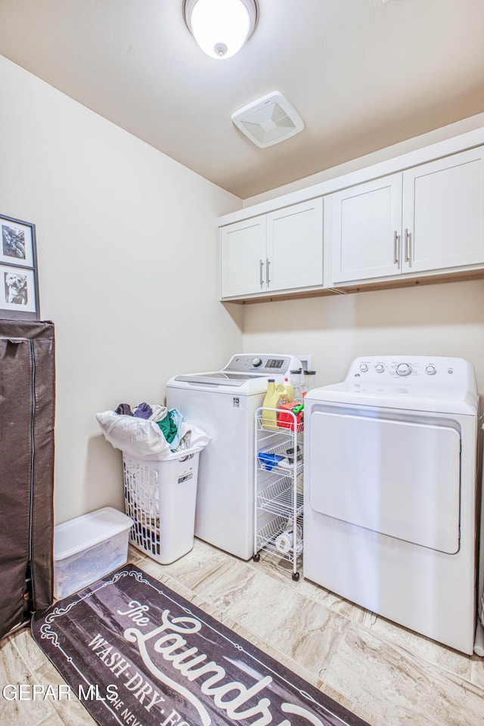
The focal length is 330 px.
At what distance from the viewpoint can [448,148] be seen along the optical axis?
1646mm

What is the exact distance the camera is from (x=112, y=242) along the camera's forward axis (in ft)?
6.40

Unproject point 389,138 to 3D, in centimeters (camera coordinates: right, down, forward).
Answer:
(93, -142, 208)

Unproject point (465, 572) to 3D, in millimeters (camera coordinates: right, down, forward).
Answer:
(854, 802, 1250)

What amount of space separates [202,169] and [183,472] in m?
2.14

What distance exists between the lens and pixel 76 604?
1515mm

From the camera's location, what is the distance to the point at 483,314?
6.09 ft

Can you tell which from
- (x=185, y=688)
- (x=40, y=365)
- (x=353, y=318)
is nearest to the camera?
(x=185, y=688)

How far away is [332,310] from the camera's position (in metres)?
2.40

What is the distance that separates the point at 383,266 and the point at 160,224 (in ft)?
4.78

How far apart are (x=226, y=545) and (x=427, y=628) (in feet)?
3.36

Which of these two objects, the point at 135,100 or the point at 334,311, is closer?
the point at 135,100

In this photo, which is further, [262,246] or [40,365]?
[262,246]

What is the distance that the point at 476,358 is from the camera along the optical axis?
1.87m

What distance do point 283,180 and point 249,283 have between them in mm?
882

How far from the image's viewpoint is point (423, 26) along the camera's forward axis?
1.35 metres

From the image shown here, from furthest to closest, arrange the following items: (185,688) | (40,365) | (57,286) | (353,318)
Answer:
(353,318)
(57,286)
(40,365)
(185,688)

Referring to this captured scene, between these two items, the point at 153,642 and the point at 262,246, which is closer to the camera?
the point at 153,642

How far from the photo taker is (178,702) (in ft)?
3.60

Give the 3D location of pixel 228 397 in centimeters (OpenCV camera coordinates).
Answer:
(-8, 20, 186)

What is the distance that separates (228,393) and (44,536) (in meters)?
1.06

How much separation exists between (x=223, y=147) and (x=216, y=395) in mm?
1639

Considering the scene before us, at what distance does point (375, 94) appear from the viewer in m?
1.72
